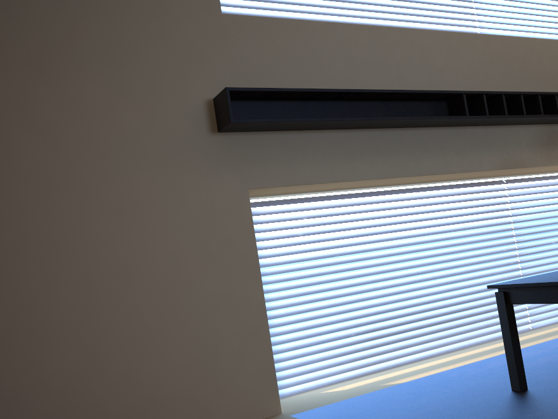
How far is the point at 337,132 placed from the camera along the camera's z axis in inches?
155

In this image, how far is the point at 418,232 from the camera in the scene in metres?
4.62

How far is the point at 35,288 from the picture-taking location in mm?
2872

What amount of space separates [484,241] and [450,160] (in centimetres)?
94

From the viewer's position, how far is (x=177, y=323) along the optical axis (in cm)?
319

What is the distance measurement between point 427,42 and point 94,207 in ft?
9.45

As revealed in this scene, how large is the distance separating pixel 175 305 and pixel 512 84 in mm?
3445

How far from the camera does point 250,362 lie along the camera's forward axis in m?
3.36

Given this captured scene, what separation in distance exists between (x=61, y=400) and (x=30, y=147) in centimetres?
133

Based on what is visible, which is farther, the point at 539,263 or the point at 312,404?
the point at 539,263

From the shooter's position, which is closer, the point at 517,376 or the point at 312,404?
the point at 517,376

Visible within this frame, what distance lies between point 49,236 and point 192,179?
875 mm

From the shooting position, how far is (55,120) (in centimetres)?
306

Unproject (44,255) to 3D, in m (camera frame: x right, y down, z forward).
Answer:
(-1.23, 0.24, 2.92)

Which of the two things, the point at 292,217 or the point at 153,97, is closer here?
the point at 153,97

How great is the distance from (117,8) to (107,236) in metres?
1.34

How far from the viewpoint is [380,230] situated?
4431mm

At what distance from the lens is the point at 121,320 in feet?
9.99

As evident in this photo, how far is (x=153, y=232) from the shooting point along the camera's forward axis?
10.5 ft

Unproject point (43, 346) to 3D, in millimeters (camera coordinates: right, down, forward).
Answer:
(-1212, 702, 2842)

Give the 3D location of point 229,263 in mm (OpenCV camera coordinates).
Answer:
(-301, 326, 3399)

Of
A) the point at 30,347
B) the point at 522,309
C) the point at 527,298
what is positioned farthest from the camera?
the point at 522,309

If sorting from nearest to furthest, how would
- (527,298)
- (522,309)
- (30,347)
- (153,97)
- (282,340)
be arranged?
(30,347)
(527,298)
(153,97)
(282,340)
(522,309)
